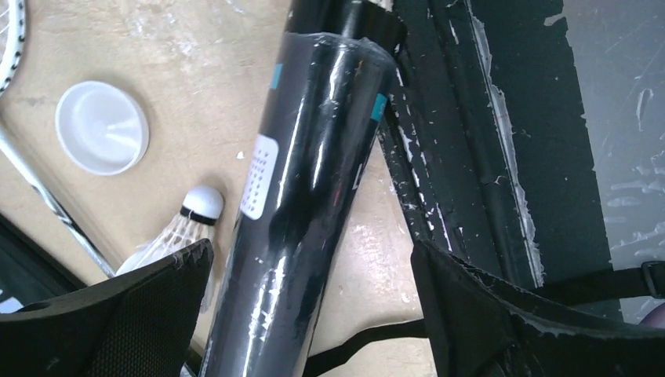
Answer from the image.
### Was the camera aimed too far right to have the white shuttlecock centred?
(A) yes
(B) no
(A) yes

### Is the gripper's left side, from the camera's view, the side facing the round white lid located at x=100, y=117?
(A) yes
(B) no
(A) yes

### Trimming the picture strip by strip from its bottom, does the round white lid survive longer than the white shuttlecock?
(A) yes
(B) no
(A) yes

